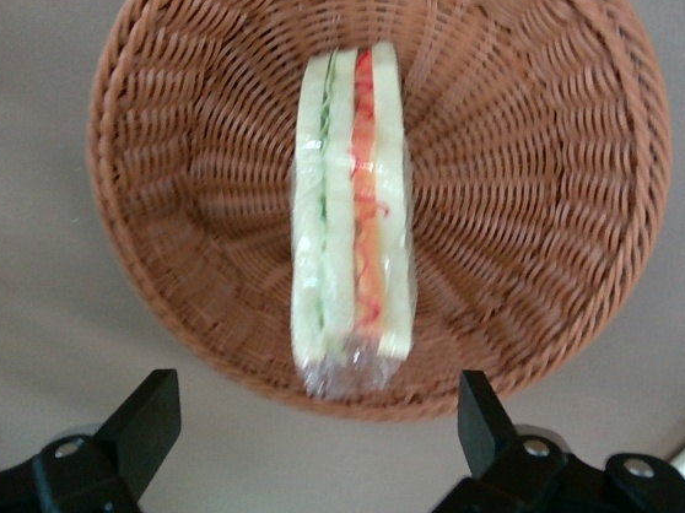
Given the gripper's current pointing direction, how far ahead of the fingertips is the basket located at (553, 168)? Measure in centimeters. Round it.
12 cm along the approach axis.
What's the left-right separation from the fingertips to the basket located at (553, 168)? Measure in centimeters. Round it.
Close to 12 cm right.
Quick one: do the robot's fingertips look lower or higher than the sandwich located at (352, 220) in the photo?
The robot's fingertips are lower in the photo.
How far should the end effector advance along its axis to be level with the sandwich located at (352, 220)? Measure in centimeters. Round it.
5 cm or so.
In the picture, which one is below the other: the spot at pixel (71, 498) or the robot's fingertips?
The spot at pixel (71, 498) appears below the robot's fingertips in the picture.
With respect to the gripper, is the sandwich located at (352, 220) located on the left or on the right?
I'd say right.
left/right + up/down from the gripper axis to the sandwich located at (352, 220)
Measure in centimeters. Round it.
Go 1 cm right and 5 cm up.
